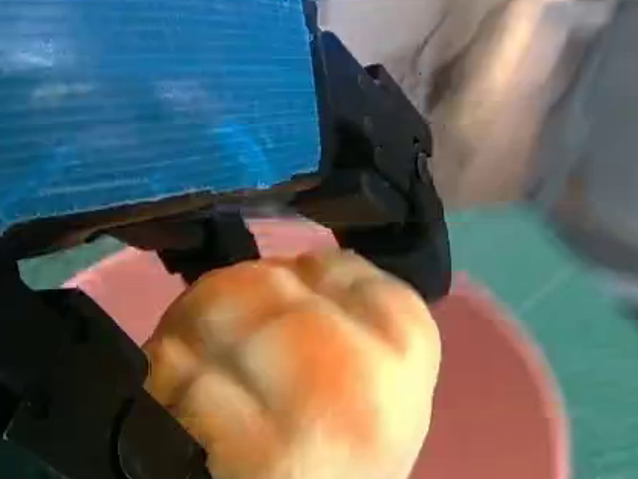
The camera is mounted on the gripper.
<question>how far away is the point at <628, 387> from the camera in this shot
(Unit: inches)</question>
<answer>Relative to the camera, the point at <628, 387> sits at a depth of 13.7 inches.</answer>
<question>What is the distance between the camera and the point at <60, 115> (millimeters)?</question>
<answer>The distance from the camera to the point at <60, 115> is 56 millimeters.</answer>
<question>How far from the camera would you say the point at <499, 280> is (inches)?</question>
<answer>The point at <499, 280> appears at a camera distance of 16.9 inches.</answer>
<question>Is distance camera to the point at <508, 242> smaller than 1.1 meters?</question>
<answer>yes</answer>
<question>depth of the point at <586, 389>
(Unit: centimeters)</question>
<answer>Looking through the camera, the point at <586, 389> is about 34.4 centimeters away.</answer>
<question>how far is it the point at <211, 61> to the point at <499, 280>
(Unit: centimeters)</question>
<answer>The actual distance between the point at <211, 61> and the point at <499, 280> is close to 39.0 centimeters.</answer>
